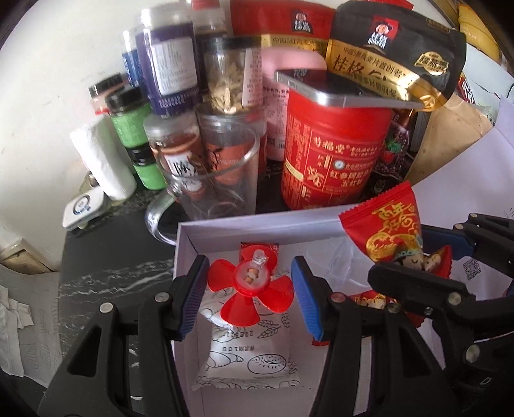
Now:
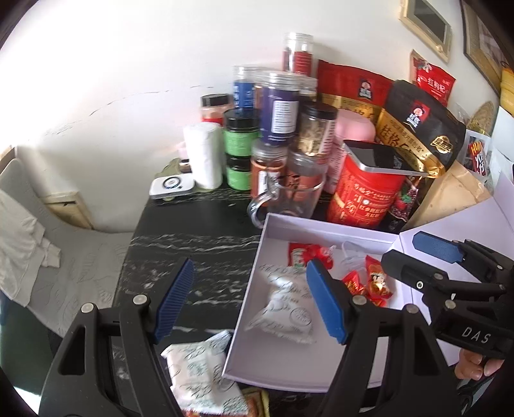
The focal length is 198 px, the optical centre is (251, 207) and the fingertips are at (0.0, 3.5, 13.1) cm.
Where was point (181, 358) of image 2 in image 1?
out of view
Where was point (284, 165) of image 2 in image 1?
[196, 139]
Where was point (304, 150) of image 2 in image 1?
[221, 107]
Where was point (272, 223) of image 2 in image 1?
[191, 235]
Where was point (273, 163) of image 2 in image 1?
[175, 139]
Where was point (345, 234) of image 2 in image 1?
[315, 220]
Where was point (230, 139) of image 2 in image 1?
[119, 125]
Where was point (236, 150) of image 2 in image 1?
[131, 139]
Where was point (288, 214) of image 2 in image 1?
[222, 211]
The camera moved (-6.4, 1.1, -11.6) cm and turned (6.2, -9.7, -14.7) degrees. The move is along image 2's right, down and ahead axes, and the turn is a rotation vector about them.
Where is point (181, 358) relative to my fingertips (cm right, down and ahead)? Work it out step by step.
Same point in image 1: out of view, so can't triangulate
Depth by eye ≈ 16.3 cm
Right of the camera ≈ -7.8 cm
Down from the camera ≈ 16.9 cm
Offset = (right, down, depth) - fingertips = (-7.8, 16.9, 16.3) - (0.0, 3.5, 13.1) = (-7.8, 13.4, 3.2) cm
Is that point where the fingertips would close? no
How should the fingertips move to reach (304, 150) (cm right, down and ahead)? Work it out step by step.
Same point in image 1: (221, 107)
Lens distortion: too large to triangulate
Depth by eye ≈ 31.7 cm
Right of the camera ≈ 9.0 cm
Down from the camera ≈ -9.6 cm
Offset = (right, down, depth) - fingertips = (9.0, -9.6, 31.7) - (0.0, 3.5, 13.1) = (9.0, -13.1, 18.6) cm
Is that point where the fingertips would close? no
